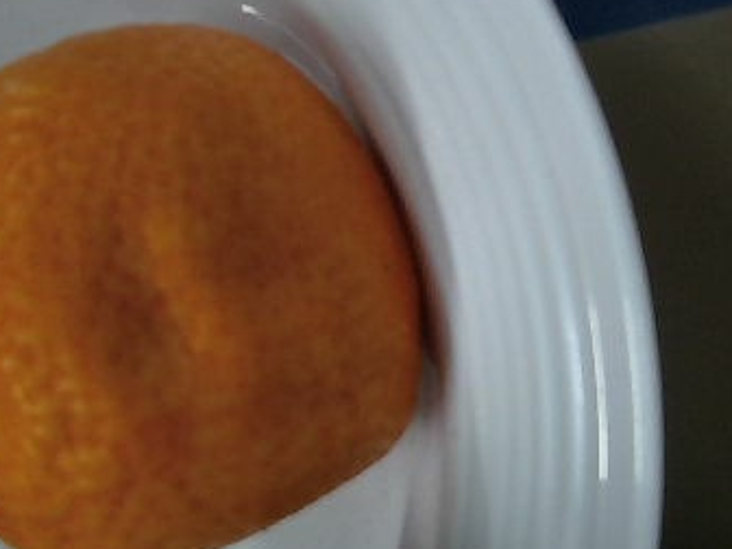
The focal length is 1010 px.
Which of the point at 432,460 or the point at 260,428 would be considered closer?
the point at 260,428

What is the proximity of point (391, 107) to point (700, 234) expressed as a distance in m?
0.05

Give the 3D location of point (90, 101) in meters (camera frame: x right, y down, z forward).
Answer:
(-0.034, -0.022, 0.127)

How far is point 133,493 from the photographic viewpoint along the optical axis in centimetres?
11.9

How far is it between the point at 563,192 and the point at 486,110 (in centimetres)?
1.5

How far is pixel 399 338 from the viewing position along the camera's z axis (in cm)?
13.1

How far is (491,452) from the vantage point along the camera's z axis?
0.418 feet

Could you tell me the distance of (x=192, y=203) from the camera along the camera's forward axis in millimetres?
122

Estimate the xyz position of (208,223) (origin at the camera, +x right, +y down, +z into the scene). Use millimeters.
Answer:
(-19, -6, 121)

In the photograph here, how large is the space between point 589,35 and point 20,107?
0.264 feet

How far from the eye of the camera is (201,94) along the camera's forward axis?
0.425 ft

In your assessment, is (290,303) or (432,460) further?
(432,460)

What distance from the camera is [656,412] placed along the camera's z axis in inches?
4.53

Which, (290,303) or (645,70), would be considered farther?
(645,70)

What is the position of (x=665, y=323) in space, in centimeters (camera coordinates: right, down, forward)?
(4.3, 0.7, 14.5)

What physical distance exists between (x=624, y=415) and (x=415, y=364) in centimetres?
3.1

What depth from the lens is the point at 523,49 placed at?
4.77 inches

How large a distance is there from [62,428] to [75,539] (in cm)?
1.5

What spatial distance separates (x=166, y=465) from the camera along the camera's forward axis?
4.69 inches

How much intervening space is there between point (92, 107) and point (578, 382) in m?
0.07

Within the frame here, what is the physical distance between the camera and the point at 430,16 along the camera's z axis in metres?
0.13
